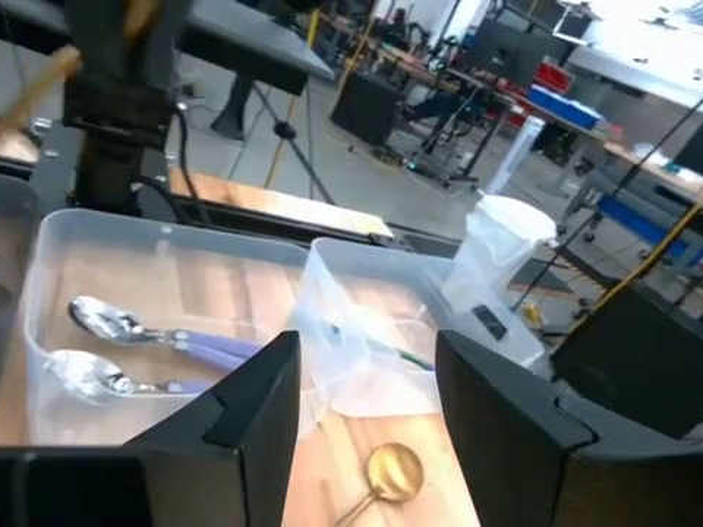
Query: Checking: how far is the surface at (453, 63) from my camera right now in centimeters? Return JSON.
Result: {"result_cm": 431.3}
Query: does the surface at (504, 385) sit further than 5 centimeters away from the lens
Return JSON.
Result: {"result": true}
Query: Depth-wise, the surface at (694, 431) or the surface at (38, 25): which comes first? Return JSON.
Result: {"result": "surface at (38, 25)"}
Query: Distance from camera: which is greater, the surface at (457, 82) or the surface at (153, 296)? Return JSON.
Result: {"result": "surface at (457, 82)"}
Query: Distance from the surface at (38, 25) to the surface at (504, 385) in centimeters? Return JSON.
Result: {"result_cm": 89.5}
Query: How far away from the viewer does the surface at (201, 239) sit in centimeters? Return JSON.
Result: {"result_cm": 43.6}
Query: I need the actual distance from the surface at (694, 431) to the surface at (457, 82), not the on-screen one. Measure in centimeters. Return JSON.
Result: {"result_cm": 331.4}
